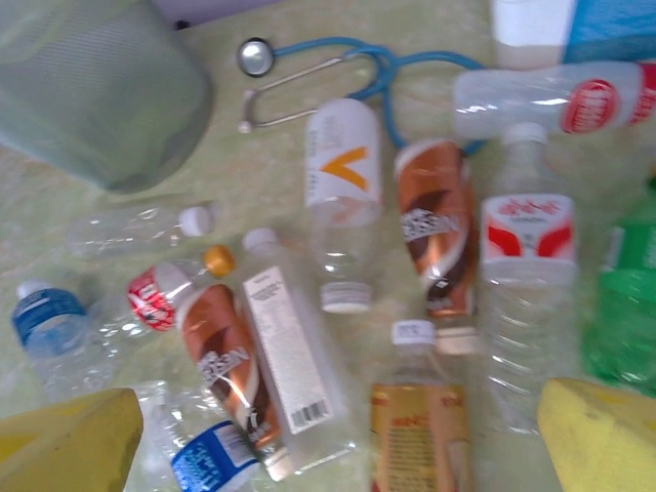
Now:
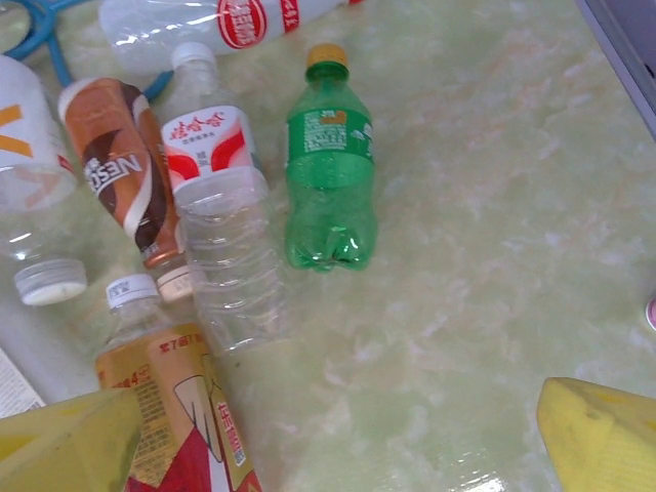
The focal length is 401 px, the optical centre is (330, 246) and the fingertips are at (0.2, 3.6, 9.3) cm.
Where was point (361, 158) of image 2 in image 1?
out of view
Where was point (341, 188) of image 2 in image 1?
out of view
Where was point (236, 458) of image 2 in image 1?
out of view
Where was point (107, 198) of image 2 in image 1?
[417, 245]
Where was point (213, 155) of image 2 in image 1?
[541, 241]
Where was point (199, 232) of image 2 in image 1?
[503, 307]
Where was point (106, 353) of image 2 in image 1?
[393, 385]
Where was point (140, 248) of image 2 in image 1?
[430, 297]
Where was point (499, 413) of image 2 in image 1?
out of view
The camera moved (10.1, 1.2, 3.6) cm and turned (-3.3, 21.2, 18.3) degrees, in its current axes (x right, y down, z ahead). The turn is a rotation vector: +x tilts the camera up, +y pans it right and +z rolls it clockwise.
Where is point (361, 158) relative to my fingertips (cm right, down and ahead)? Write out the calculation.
In image 1: out of view, so can't triangulate
Estimated depth ≈ 25.5 cm
Right of the camera = (x − centre x) × depth / focal length = (361 − 330) × 25.5 / 401 = 2.0 cm
Down from the camera = (y − centre y) × depth / focal length = (158 − 246) × 25.5 / 401 = -5.6 cm
From the fingertips = (right, down, depth) − fingertips = (2.0, -5.6, 25.5) − (0.2, 3.6, 9.3) = (1.8, -9.2, 16.2) cm
Between the fingers? no
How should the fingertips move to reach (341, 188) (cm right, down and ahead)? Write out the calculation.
In image 1: out of view, so can't triangulate
Estimated depth ≈ 25.0 cm
Right of the camera = (x − centre x) × depth / focal length = (341 − 330) × 25.0 / 401 = 0.7 cm
Down from the camera = (y − centre y) × depth / focal length = (188 − 246) × 25.0 / 401 = -3.6 cm
From the fingertips = (right, down, depth) − fingertips = (0.7, -3.6, 25.0) − (0.2, 3.6, 9.3) = (0.5, -7.2, 15.7) cm
Between the fingers? no
